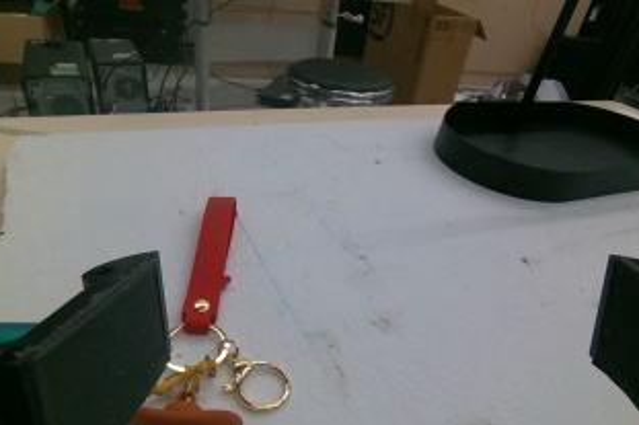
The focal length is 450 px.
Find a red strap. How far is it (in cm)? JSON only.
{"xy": [208, 280], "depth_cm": 23.2}
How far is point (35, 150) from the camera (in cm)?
32.6
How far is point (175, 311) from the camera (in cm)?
22.2
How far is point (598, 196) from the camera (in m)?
0.403
